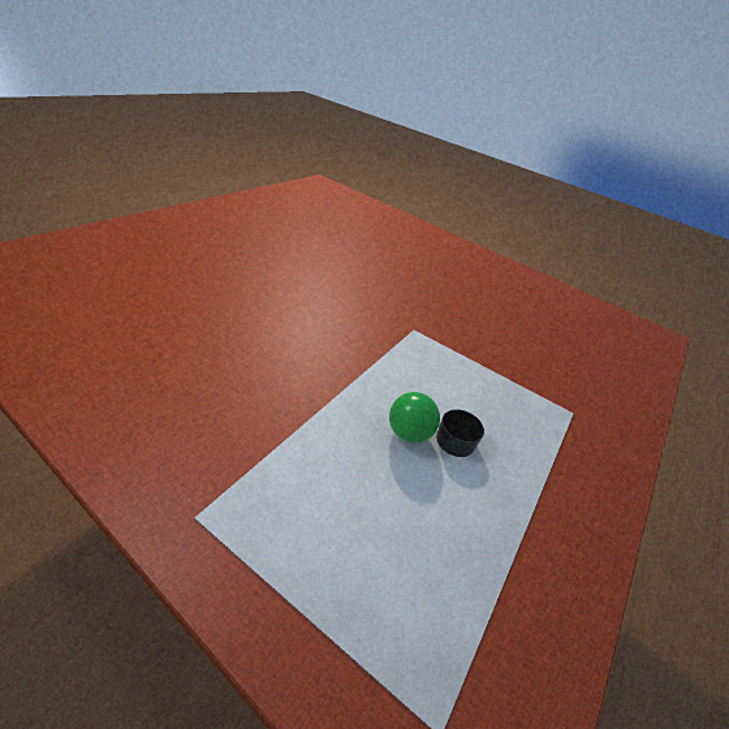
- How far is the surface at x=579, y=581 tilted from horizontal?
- about 0 degrees
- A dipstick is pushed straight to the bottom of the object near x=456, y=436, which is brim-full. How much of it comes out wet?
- about 30 mm
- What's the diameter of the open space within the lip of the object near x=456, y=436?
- about 54 mm
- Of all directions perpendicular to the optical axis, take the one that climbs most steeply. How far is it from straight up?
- about 40 degrees
